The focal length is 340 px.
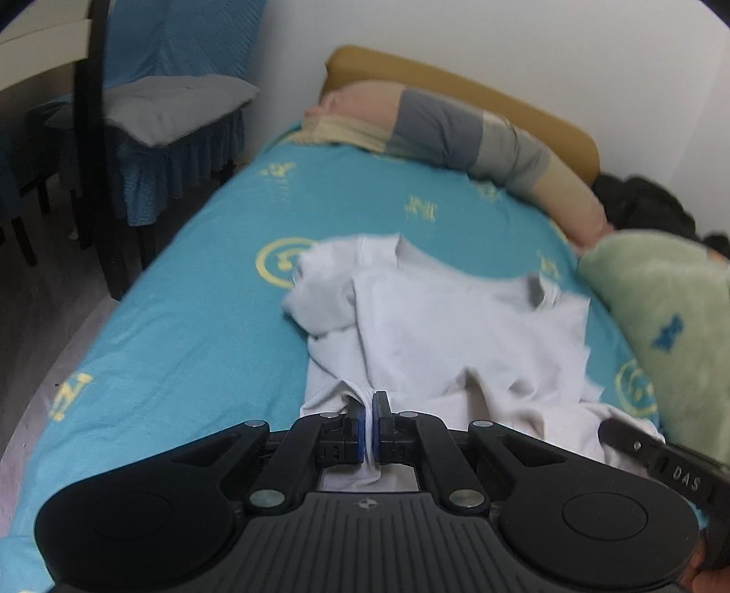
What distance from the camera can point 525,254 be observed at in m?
0.426

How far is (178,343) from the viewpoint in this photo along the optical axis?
20.6 cm

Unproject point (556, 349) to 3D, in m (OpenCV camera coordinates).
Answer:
(0.149, 0.025, 0.238)

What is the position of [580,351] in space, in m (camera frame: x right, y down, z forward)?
(0.183, 0.029, 0.251)

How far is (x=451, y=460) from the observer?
0.245 ft

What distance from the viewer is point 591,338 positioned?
1.103ft

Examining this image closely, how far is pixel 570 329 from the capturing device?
26.4 centimetres

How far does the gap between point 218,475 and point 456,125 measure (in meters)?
0.617

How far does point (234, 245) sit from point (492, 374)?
240 mm

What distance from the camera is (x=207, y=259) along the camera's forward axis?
267mm

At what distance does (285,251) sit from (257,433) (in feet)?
0.764

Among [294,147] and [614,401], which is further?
[294,147]

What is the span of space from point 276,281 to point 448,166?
1.446 ft

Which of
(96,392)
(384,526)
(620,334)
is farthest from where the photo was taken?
(620,334)

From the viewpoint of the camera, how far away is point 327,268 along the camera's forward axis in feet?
0.795

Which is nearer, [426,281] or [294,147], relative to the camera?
[426,281]

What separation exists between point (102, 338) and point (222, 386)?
0.361 feet

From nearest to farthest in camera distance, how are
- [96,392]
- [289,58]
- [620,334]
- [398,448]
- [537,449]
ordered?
1. [537,449]
2. [398,448]
3. [96,392]
4. [620,334]
5. [289,58]

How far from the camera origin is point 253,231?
308 mm

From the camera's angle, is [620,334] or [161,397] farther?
[620,334]

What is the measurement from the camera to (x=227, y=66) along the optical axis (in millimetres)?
626

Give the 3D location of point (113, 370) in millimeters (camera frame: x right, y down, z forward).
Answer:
(-170, 35, 178)
